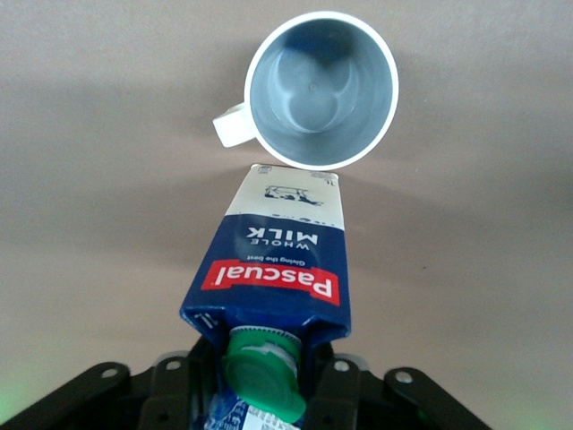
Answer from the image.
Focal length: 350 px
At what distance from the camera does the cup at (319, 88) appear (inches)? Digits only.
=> 10.3
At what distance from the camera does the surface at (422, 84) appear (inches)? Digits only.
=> 10.6
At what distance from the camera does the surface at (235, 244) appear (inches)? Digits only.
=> 6.6
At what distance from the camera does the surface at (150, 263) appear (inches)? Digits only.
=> 13.5
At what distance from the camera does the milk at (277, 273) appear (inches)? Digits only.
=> 5.8
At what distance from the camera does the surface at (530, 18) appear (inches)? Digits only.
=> 9.8
